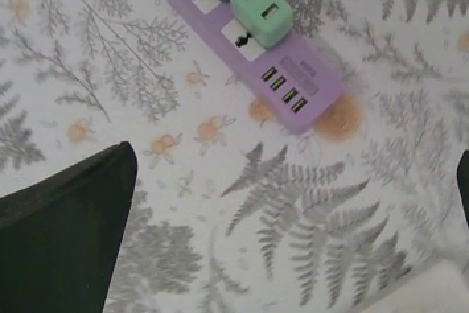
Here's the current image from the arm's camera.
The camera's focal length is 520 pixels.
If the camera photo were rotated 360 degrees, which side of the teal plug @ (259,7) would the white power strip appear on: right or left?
right
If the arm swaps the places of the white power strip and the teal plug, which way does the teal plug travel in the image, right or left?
right
